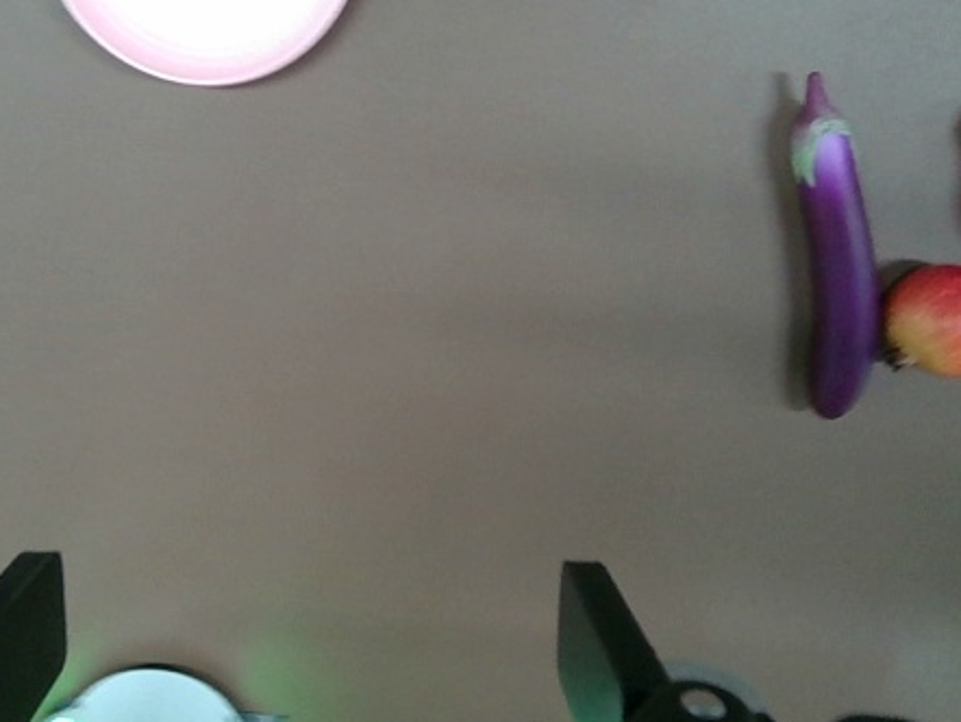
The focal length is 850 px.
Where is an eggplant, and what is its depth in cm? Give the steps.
Location: (844, 351)
Endpoints: (827, 95), (850, 408)
Apparent span = √((850 − 827)² + (408 − 95)²) = 314 px
Actual span ≈ 22.8 cm
Distance from the camera = focal length × actual span ÷ apparent span = 850 × 22.8 ÷ 314 = 61.7 cm
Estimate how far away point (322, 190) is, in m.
0.58
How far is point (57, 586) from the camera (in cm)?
15.0
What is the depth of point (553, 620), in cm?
69.1
